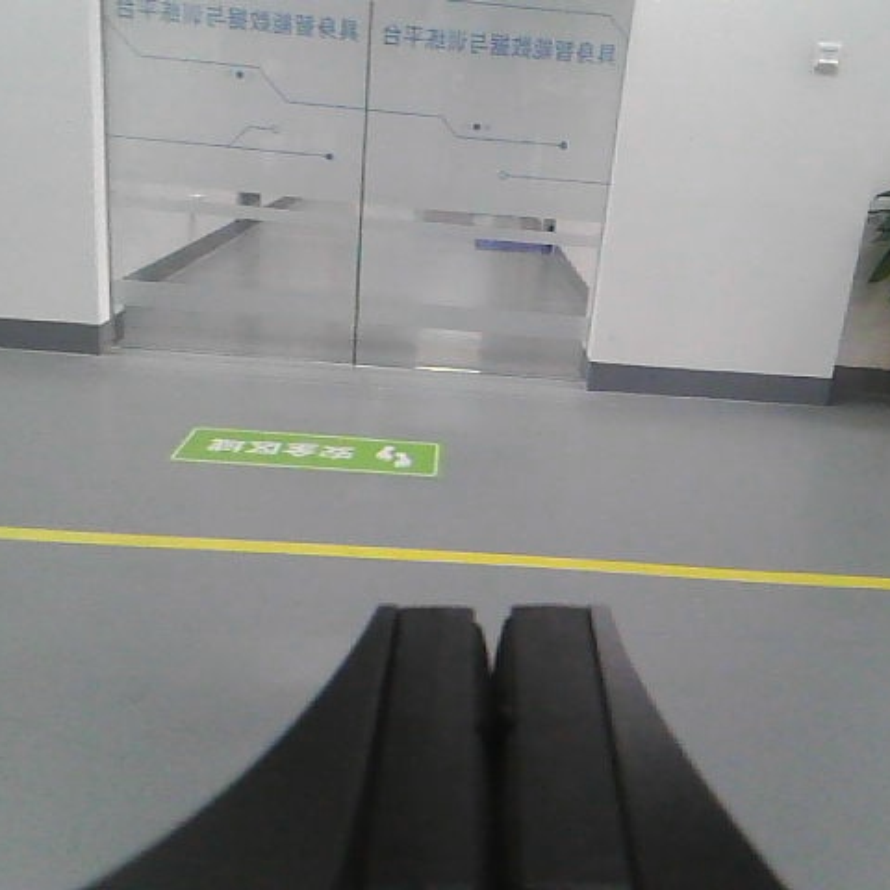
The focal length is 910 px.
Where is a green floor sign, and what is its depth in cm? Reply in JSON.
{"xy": [206, 445], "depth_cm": 262.3}
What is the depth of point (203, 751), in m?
1.44
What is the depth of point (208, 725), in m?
1.50
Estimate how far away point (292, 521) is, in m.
2.21
